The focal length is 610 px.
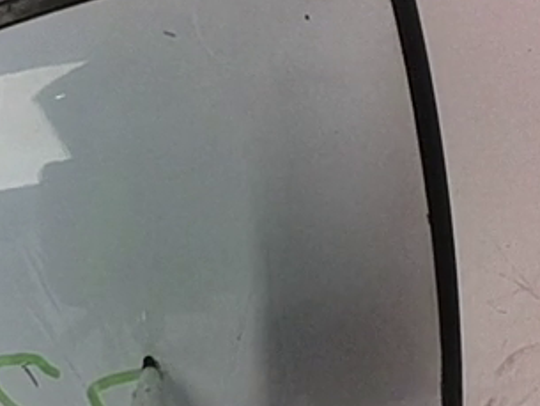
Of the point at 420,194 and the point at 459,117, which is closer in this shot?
the point at 420,194

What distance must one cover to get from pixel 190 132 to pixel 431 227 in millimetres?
61

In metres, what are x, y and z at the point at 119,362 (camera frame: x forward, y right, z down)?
(0.138, -0.035, 0.038)

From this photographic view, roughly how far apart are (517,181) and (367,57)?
22.9cm

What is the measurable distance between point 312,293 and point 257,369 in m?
0.023

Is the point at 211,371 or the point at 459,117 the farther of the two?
the point at 459,117

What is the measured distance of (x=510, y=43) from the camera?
0.398m

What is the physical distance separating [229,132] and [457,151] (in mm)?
244

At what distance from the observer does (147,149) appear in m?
0.126

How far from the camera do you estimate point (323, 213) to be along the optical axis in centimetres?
13.7

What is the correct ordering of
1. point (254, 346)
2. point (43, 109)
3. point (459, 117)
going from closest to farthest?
1. point (43, 109)
2. point (254, 346)
3. point (459, 117)

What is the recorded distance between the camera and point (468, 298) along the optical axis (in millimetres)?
284

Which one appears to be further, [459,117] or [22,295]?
[459,117]

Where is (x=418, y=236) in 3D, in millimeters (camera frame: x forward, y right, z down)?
(142, 35, 8)

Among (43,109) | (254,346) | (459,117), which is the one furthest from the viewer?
(459,117)

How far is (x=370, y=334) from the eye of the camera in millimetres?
147

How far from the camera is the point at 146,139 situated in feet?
0.411

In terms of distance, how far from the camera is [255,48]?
124 mm

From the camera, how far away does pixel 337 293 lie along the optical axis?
142 millimetres

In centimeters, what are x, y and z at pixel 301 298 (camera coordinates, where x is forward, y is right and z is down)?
(14.1, 0.8, 2.2)

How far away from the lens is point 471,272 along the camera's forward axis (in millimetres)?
293
